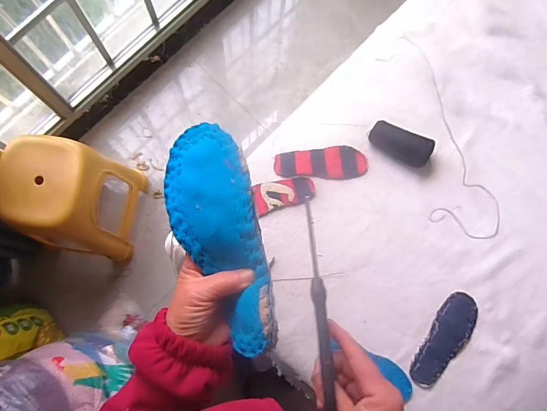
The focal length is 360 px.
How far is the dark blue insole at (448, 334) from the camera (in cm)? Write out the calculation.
Edges: (469, 295), (421, 388)
Physical size: about 23.4 cm
Apparent size = sqrt((469 - 421)^2 + (388 - 295)^2) = 105 px
Depth = focal length * physical size / apparent size = 360 * 23.4 / 105 = 80.2 cm
